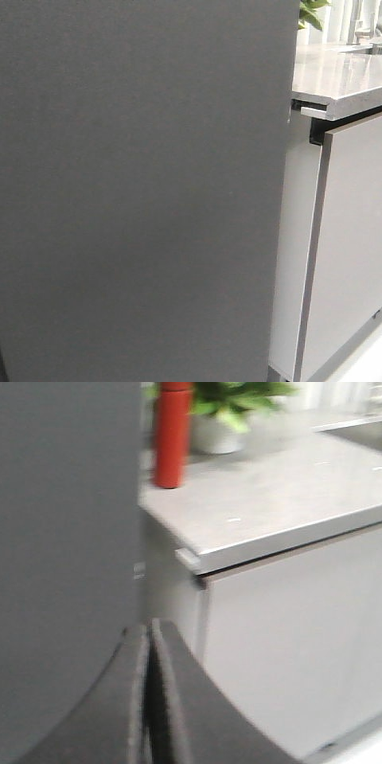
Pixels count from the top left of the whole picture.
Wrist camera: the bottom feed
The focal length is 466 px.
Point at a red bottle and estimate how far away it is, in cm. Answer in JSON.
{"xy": [173, 427], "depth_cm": 91.2}
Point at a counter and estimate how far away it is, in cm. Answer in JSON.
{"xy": [300, 496], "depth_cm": 96.6}
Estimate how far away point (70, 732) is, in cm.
6.9
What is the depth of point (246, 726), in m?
0.07
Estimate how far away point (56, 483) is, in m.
0.50
